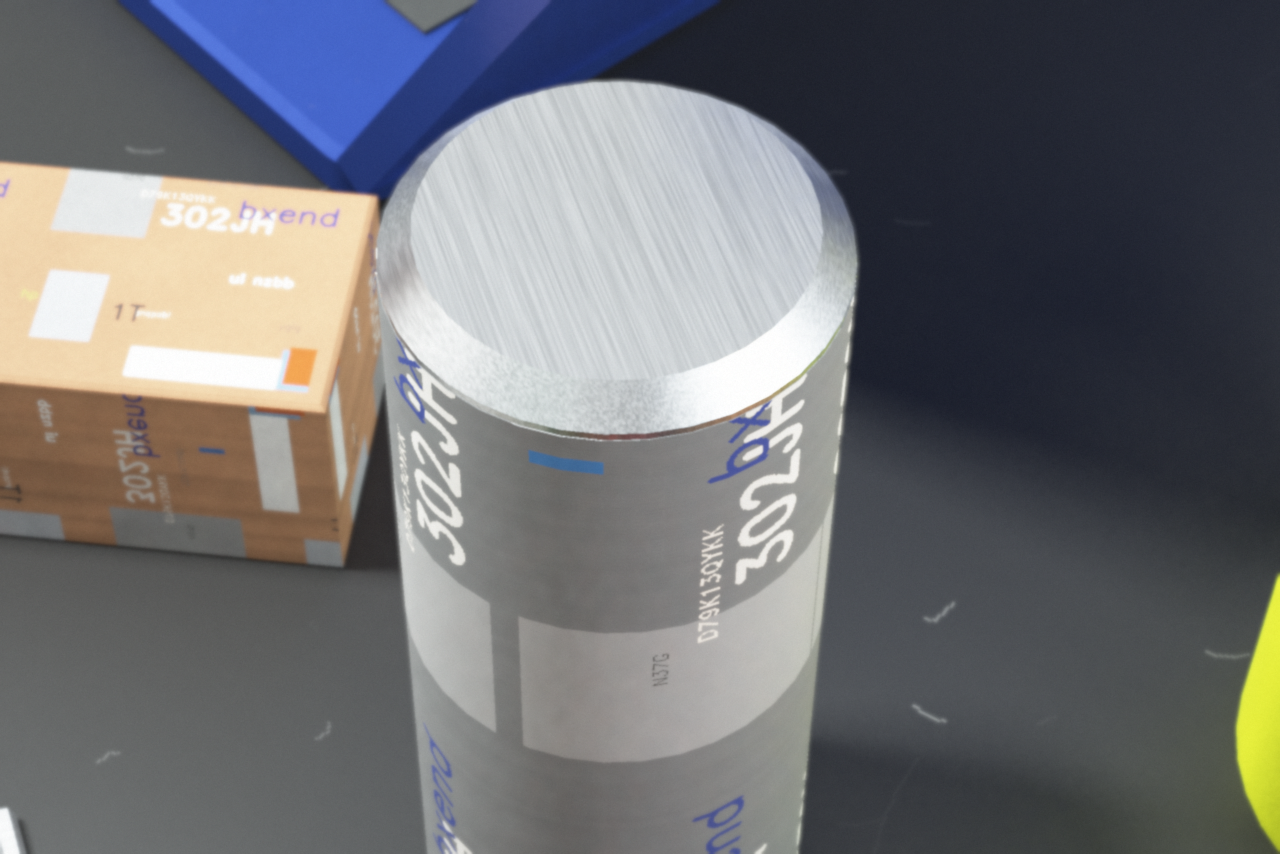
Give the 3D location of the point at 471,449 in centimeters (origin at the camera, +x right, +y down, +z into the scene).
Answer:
(-1.8, 0.2, 30.7)

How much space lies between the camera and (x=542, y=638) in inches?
12.89

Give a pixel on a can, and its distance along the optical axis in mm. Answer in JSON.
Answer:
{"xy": [614, 468], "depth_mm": 301}

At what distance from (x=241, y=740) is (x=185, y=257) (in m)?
0.074

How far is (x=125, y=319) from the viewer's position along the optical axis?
42.8 centimetres

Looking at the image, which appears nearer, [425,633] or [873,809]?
[425,633]

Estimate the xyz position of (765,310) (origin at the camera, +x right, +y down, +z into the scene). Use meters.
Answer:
(0.013, -0.012, 0.303)

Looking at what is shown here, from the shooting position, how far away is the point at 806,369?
0.304 metres

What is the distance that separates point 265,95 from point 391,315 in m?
0.202

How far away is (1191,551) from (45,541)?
18.1 cm

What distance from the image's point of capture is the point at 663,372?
297 mm

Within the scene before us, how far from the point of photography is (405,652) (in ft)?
1.436

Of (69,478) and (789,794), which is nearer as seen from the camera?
(789,794)

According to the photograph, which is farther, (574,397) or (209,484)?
(209,484)

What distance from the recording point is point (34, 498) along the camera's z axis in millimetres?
442

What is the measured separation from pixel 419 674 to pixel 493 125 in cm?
7.7

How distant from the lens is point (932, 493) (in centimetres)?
45.9

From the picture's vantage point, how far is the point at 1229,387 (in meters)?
0.474
